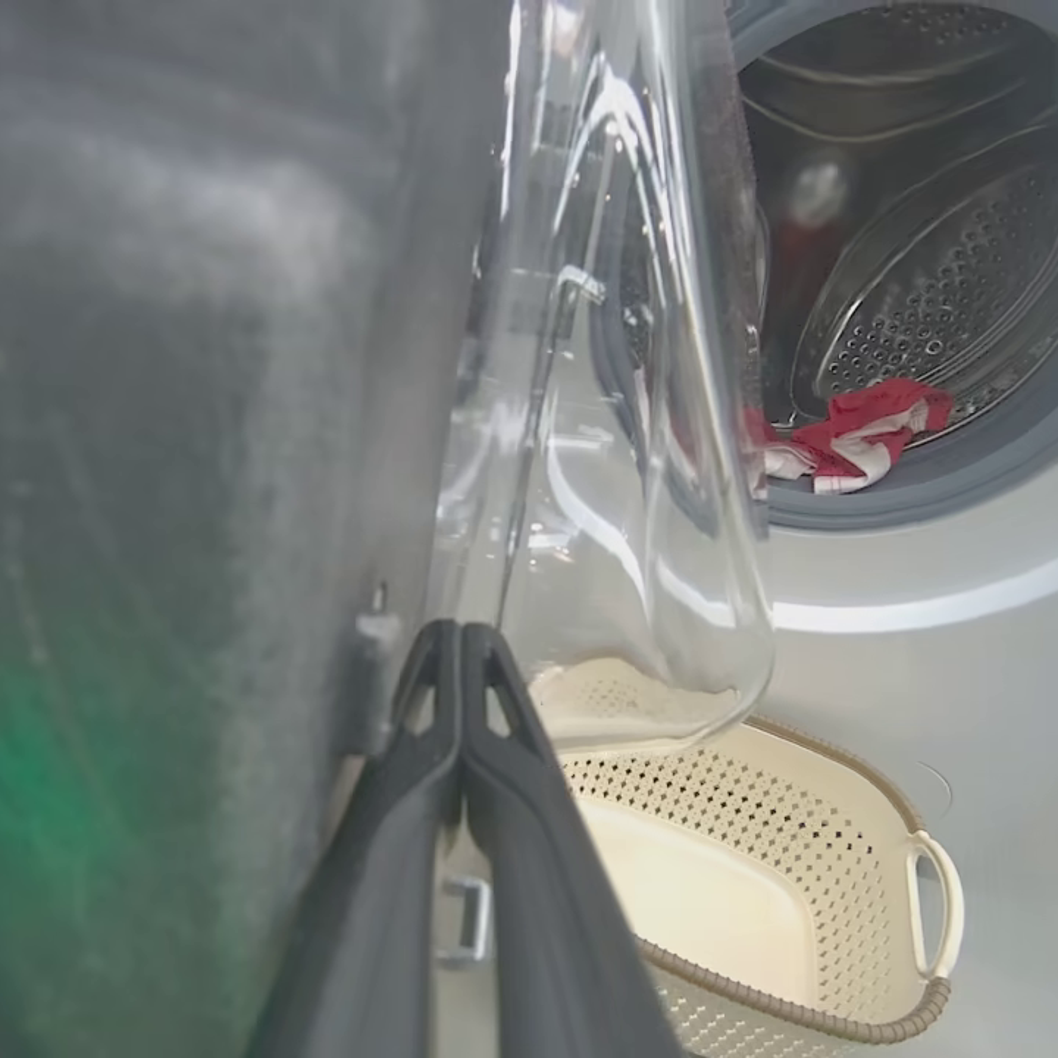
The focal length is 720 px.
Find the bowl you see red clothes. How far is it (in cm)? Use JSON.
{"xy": [857, 437], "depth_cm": 45.8}
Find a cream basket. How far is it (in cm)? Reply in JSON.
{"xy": [801, 801], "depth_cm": 51.6}
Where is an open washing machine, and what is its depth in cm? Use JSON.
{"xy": [1048, 588], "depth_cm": 42.7}
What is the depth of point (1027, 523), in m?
0.42
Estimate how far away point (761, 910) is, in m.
0.52
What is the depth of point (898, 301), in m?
0.42
